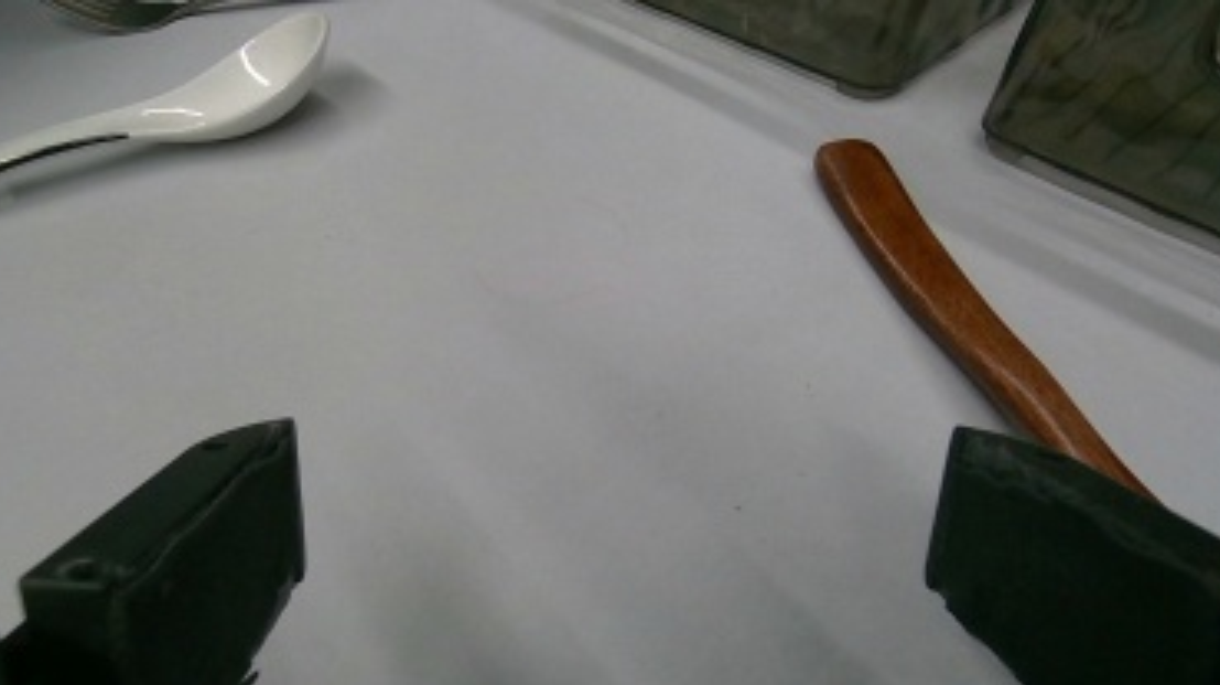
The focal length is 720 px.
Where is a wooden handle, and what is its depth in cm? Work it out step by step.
Position in the image: (937, 296)
Edge pixels: (949, 352), (995, 315)
Size in pixels = √((995 − 949)² + (352 − 315)²) = 59 px
Physical size ≈ 1.2 cm
Distance from the camera = focal length × physical size ÷ size in pixels = 720 × 1.2 ÷ 59 = 14.6 cm
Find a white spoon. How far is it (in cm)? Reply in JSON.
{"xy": [252, 87], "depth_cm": 21.6}
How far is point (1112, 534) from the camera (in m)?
0.062
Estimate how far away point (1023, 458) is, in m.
0.072
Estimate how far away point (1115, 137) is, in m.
0.158
